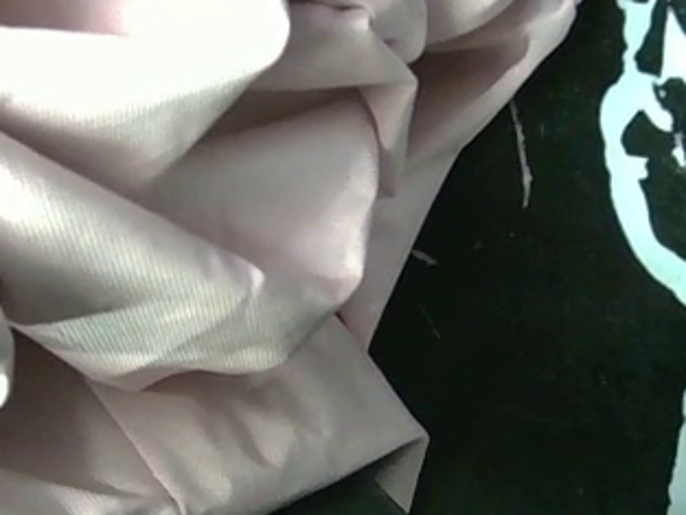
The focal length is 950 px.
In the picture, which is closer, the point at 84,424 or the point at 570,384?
the point at 84,424

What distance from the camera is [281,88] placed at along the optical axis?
0.085m

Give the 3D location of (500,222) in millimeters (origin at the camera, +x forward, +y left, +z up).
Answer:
(113, -18, 4)

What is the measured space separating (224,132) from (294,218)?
10 millimetres

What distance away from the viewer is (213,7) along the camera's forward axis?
0.072m

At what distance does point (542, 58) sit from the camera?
0.319ft

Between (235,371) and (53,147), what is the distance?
0.027m

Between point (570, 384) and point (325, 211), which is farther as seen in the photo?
point (570, 384)

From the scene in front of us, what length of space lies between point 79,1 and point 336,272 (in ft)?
0.107

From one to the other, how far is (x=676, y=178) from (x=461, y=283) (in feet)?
0.110

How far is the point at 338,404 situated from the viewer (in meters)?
0.099

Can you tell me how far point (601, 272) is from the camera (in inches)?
4.10

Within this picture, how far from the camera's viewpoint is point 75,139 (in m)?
0.075

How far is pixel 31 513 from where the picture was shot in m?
0.083

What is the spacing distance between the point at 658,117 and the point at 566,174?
0.042 ft

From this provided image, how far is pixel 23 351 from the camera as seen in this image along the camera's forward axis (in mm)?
88

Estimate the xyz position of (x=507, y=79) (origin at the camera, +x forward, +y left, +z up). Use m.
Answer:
(0.097, -0.017, 0.018)

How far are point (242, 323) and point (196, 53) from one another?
2.4cm

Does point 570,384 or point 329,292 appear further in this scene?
point 570,384

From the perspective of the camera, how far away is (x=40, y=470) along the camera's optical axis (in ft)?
0.280

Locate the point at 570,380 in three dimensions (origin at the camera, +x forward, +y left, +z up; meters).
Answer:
(0.111, -0.027, -0.014)
